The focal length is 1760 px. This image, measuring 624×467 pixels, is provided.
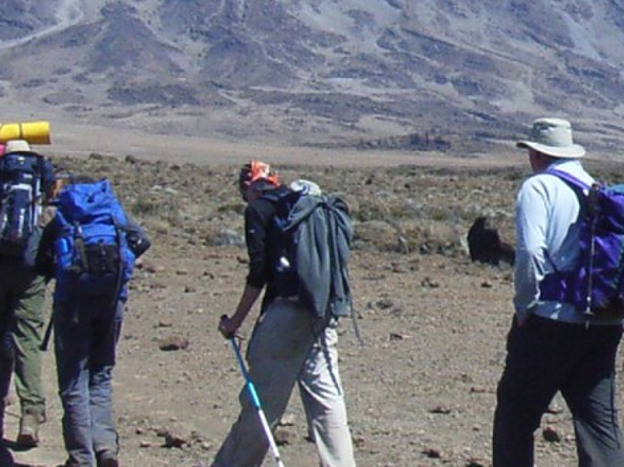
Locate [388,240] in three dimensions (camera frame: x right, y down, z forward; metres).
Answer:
(0.81, 0.07, 18.65)

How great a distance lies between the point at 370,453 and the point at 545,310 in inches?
108

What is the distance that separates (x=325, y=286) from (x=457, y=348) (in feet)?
16.1

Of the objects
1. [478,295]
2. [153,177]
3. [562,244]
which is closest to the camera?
[562,244]

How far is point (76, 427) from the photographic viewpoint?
7498mm

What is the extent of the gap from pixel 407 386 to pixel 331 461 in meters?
3.24

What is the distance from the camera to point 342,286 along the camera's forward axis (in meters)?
7.07

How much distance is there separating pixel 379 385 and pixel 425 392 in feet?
1.05

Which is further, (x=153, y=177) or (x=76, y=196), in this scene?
(x=153, y=177)

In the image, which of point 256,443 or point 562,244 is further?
point 256,443

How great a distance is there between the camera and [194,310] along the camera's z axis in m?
13.7

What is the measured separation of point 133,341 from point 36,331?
424cm

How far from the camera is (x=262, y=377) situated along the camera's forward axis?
6998mm

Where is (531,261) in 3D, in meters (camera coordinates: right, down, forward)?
(0.72, 0.09, 5.79)

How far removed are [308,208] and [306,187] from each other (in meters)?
0.14

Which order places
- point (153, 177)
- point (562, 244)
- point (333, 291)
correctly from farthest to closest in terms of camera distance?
point (153, 177), point (333, 291), point (562, 244)

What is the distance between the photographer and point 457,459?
8270 mm

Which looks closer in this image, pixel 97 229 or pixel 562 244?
pixel 562 244

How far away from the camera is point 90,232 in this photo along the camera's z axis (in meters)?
7.39

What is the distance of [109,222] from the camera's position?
7.44 meters

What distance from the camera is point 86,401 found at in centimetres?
754

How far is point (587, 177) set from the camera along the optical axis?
6.01 metres

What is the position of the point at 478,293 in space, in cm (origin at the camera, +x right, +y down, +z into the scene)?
(137, 50, 1460)
